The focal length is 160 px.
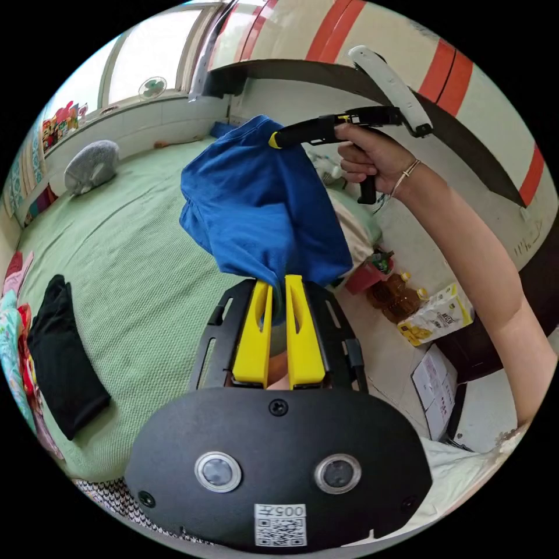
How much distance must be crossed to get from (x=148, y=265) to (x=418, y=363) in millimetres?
2029

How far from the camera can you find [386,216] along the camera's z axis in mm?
1011

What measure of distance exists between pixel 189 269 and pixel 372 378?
1299mm

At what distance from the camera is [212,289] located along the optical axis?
1.387ft

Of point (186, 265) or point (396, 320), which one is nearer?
point (186, 265)

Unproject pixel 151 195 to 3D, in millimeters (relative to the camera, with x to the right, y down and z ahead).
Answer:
(-625, -410, 558)

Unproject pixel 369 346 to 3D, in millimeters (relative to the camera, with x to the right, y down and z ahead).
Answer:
(668, 490, 1105)

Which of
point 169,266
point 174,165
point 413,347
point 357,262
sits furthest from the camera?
point 413,347

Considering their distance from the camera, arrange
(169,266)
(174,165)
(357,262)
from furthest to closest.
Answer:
1. (174,165)
2. (357,262)
3. (169,266)

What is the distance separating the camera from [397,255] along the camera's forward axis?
3.633ft

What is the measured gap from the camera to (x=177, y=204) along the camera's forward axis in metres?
0.55

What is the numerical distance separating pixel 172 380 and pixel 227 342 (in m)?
0.36

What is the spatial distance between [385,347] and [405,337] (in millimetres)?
333

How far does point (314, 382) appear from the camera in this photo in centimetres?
6.3

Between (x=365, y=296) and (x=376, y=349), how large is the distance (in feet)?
1.53

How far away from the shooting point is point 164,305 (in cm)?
36.3

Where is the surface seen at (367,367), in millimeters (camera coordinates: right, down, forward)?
(616, 613, 1002)

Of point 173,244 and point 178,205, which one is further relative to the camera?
point 178,205

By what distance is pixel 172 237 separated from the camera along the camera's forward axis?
46.4 centimetres

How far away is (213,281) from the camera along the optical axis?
43.3 cm

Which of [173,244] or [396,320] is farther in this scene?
[396,320]

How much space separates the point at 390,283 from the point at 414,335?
1.914ft

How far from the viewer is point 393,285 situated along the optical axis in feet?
3.67
